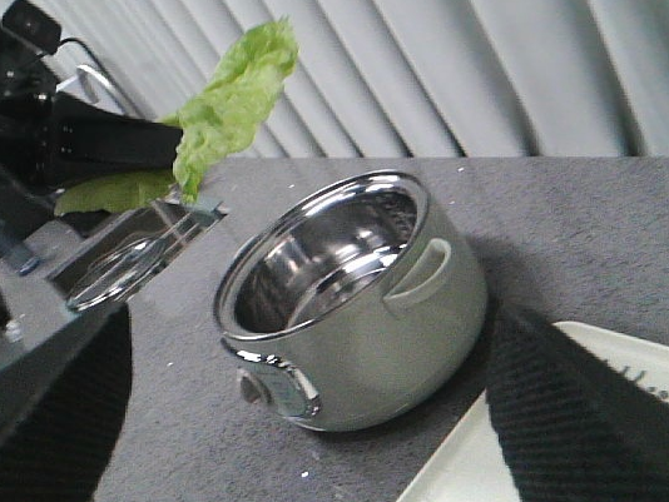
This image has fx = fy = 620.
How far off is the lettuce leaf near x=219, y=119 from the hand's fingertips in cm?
27
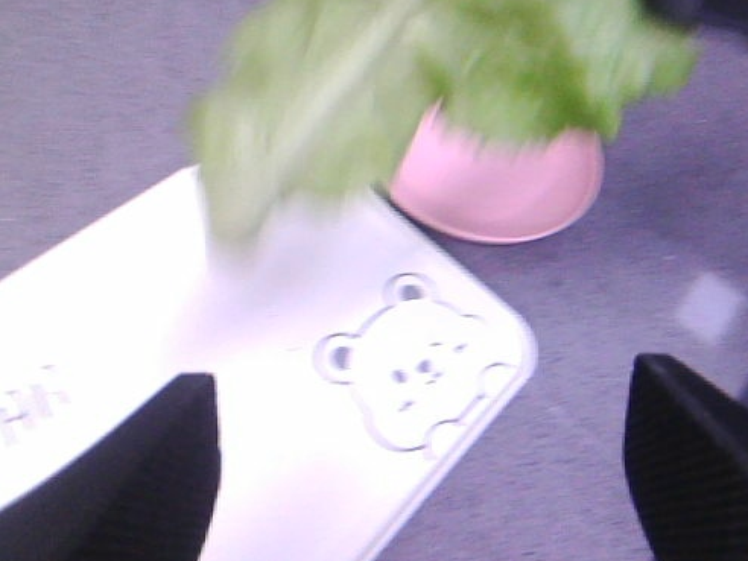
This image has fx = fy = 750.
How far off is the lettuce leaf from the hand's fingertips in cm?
13
